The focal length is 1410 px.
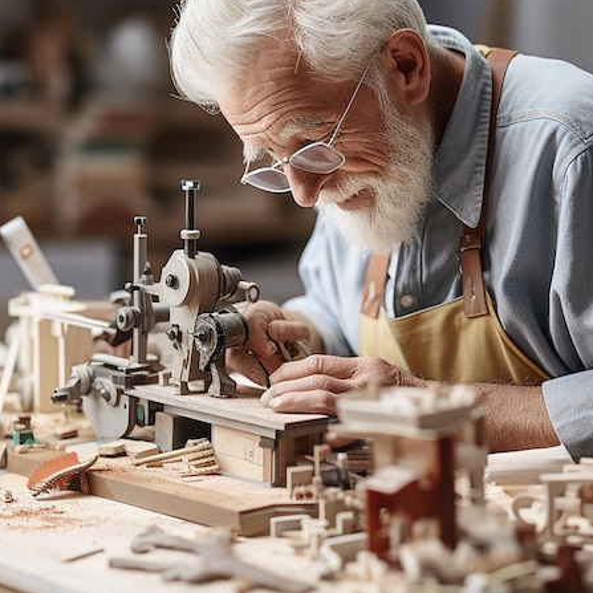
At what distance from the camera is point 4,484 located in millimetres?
2431

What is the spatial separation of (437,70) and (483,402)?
690mm

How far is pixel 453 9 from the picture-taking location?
274 inches

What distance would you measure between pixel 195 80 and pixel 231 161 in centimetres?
393

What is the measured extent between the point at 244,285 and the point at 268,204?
4.08 m

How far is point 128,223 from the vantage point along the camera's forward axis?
20.0ft

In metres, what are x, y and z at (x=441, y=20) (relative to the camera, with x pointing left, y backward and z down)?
(-0.72, -6.99, -1.38)

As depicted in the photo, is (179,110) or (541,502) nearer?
(541,502)

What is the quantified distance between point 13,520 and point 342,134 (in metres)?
0.91

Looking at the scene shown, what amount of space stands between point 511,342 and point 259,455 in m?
0.56

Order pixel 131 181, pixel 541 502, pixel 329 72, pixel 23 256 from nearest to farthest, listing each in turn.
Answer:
pixel 541 502, pixel 329 72, pixel 23 256, pixel 131 181

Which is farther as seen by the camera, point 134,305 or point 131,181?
point 131,181

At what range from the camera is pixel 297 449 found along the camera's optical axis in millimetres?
2279

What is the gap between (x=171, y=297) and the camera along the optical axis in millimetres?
2457

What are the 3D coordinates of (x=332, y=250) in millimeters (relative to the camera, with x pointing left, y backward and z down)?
(-79, -3089, -102)

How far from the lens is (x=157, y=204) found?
6288mm

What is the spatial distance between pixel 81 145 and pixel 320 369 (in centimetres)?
369

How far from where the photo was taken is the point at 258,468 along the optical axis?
229 cm

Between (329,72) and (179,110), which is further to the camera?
(179,110)

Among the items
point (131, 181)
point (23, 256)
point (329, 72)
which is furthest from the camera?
point (131, 181)

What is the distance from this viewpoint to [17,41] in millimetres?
5936

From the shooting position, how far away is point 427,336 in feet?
8.83

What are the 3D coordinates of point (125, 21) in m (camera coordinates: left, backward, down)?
(0.74, -6.10, -1.19)
